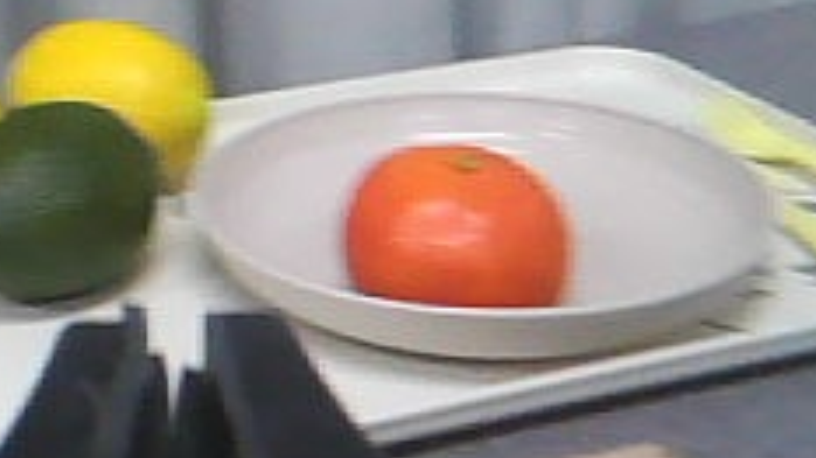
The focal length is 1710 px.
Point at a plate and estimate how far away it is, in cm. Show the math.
Position in the image: (670, 218)
Endpoints: (197, 227), (768, 227)
Apparent size = 768 - 197 = 571 px
True size ~ 19.2 cm
Distance = focal length * true size / apparent size = 1710 * 19.2 / 571 = 57.5 cm
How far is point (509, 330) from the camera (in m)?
0.505
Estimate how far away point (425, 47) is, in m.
0.820
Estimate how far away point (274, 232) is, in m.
0.634
